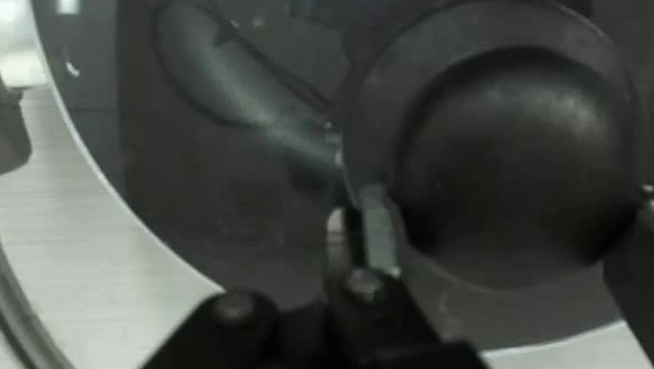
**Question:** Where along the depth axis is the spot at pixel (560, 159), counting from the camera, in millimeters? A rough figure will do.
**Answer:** 157 millimeters

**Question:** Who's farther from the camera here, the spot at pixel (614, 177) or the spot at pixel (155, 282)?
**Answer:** the spot at pixel (155, 282)

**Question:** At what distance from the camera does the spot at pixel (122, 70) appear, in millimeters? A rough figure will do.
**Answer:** 218 millimeters

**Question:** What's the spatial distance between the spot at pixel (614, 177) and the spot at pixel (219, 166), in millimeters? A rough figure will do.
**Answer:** 106 millimeters

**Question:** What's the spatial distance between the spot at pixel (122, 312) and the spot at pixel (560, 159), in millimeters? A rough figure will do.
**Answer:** 311 millimeters

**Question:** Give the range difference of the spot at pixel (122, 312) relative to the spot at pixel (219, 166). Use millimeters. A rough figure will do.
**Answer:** 199 millimeters

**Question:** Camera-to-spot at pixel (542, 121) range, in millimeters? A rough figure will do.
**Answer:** 157 millimeters

